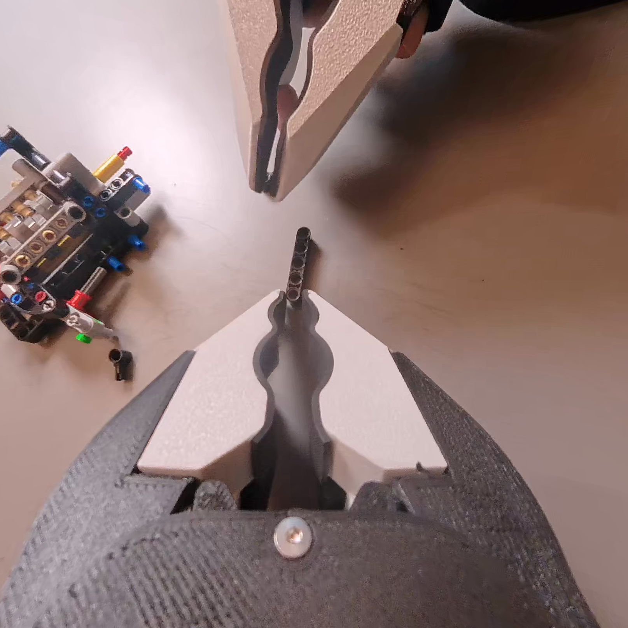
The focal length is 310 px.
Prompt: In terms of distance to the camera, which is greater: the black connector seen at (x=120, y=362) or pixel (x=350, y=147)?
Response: pixel (x=350, y=147)

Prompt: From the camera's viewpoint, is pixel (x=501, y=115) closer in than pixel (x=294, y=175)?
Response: nope

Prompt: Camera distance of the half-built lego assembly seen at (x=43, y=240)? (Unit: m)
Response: approximately 0.141 m

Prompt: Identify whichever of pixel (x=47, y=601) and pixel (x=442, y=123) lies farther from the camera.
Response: pixel (x=442, y=123)

